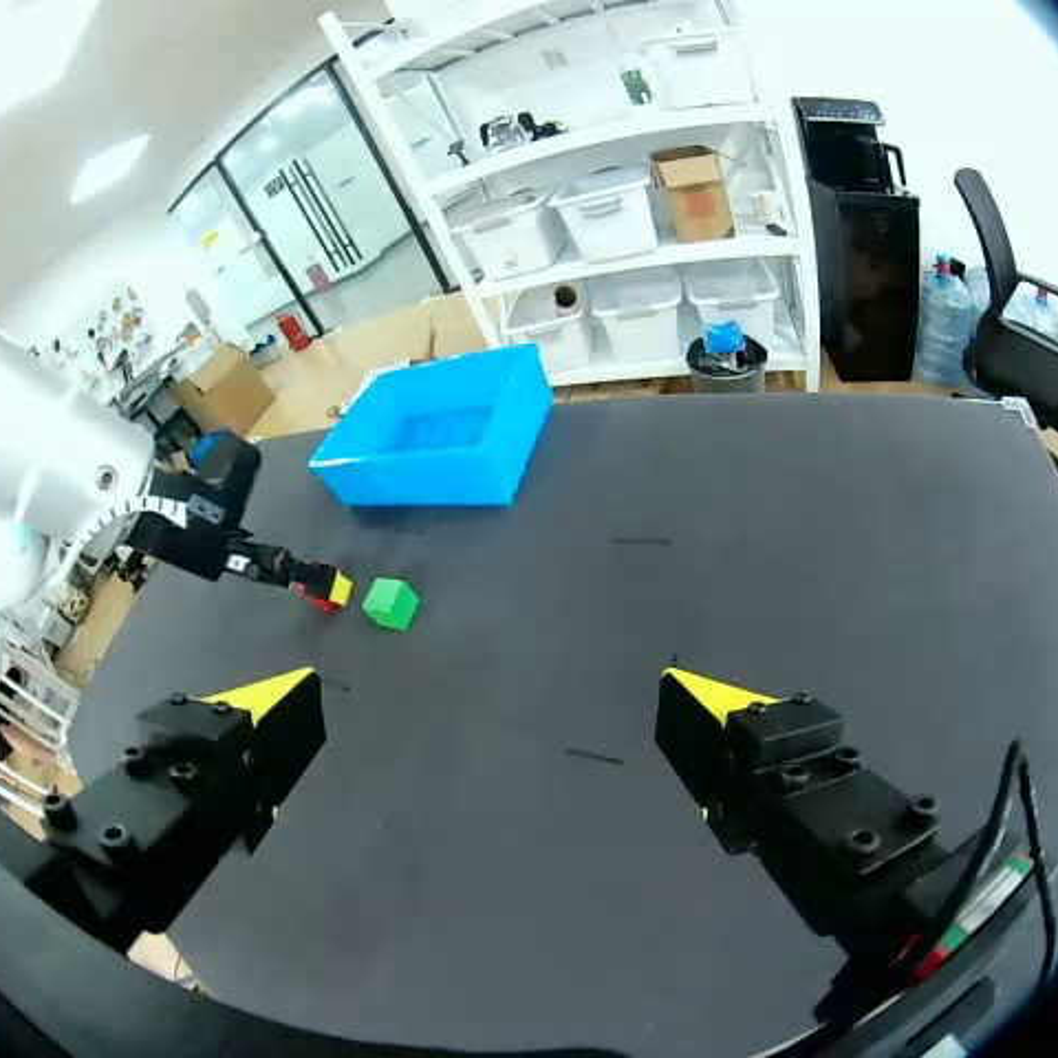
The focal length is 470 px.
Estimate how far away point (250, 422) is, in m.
3.052
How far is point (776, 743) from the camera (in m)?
0.067
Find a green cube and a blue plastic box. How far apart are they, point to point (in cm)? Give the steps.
Green cube: at (391, 600), depth: about 35.3 cm
Blue plastic box: at (437, 433), depth: about 54.2 cm
Difference across the image: about 16.4 cm
Depth difference = 54.2 - 35.3 = 18.9 cm
Total distance = sqrt(difference across the image^2 + depth difference^2) = sqrt(16.4^2 + 18.9^2) = 25.0 cm
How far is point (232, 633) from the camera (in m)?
0.442
